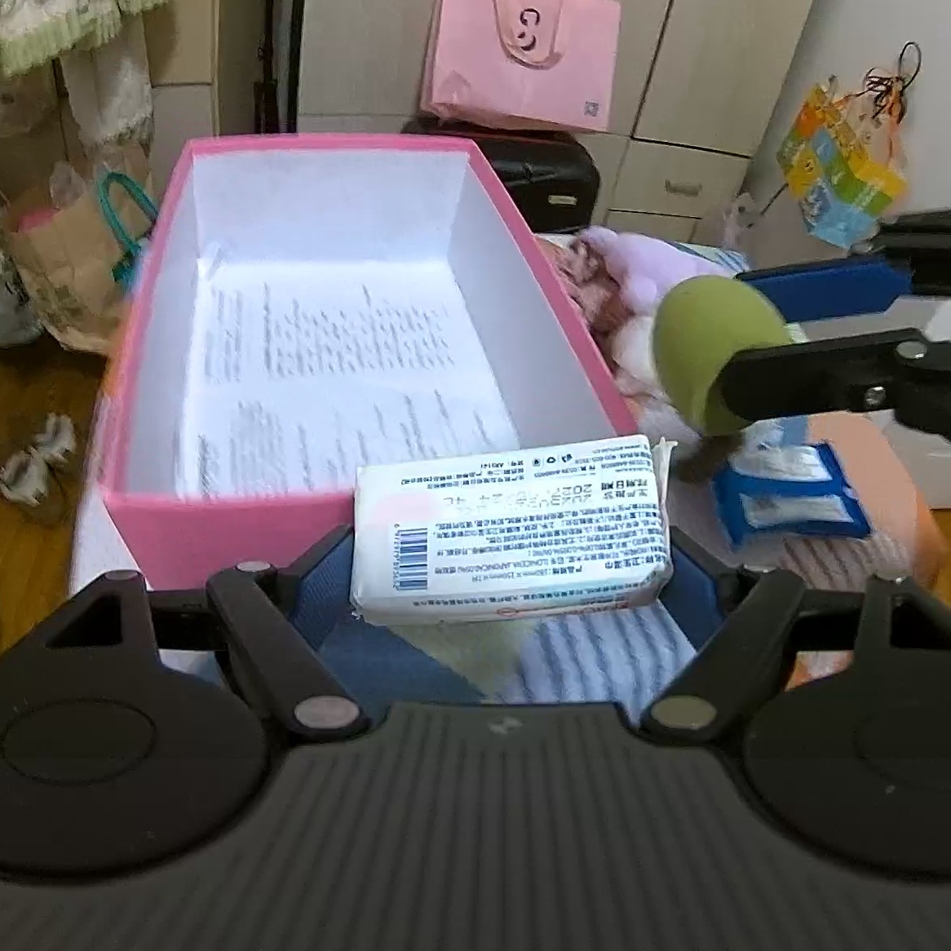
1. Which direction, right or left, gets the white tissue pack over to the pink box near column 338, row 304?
left
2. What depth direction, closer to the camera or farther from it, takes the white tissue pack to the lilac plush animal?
farther
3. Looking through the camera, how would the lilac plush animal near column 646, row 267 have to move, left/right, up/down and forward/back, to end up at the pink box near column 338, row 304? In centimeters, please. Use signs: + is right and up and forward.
(-21.1, -2.1, 2.5)
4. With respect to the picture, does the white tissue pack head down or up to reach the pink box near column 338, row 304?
up
